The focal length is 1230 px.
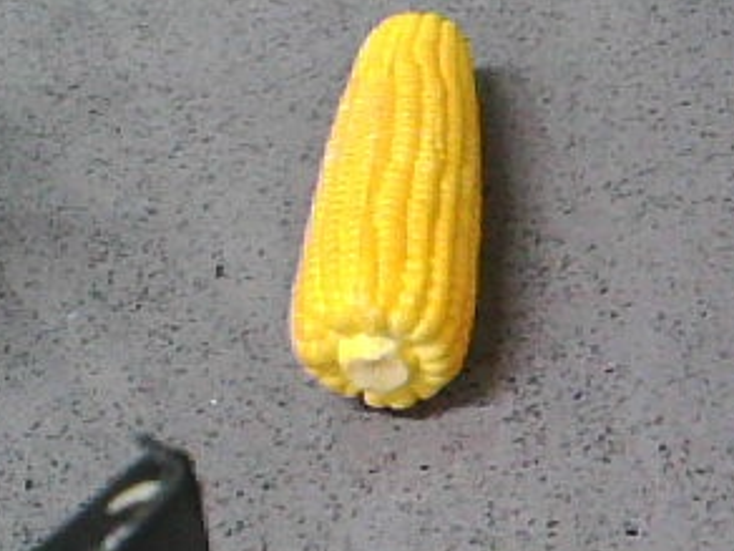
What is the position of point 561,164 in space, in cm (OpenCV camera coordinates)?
(6.7, -3.8, 42.1)

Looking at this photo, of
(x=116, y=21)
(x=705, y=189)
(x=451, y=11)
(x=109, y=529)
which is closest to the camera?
(x=109, y=529)

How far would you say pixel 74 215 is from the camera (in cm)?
46.0

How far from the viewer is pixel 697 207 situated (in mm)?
393

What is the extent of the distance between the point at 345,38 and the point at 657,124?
142 mm

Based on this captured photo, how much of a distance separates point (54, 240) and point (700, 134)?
9.03 inches

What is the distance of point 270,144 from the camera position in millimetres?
464

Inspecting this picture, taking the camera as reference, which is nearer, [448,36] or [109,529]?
[109,529]

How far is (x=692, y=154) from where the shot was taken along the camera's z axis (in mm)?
411

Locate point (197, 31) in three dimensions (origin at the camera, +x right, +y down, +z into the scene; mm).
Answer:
(-71, -103, 528)

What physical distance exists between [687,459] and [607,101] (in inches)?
6.23

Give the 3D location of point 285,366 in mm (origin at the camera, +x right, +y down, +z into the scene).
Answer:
(-24, 27, 386)

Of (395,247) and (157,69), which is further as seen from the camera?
(157,69)

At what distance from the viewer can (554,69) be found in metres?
0.461

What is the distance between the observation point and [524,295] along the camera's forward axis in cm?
38.4

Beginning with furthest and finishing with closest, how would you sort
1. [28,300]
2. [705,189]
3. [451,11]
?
1. [451,11]
2. [28,300]
3. [705,189]

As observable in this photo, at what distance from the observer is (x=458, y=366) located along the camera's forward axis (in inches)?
13.76

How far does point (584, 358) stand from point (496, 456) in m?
0.041

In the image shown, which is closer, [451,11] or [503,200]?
[503,200]

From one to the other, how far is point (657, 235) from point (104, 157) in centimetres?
21.4

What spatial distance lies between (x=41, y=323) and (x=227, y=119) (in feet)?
0.352

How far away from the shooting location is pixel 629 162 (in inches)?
16.33

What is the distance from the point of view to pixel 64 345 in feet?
1.360
